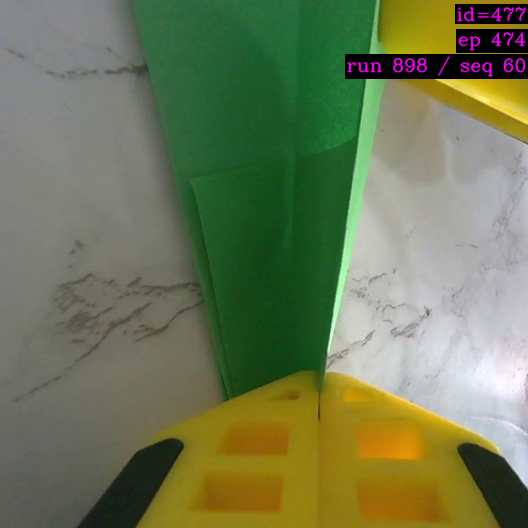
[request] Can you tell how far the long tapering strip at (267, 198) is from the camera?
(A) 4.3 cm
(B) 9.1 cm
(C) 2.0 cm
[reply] B
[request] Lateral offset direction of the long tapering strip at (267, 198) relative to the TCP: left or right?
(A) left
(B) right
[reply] A
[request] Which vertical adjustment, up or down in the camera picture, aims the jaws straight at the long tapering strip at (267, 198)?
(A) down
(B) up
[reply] B
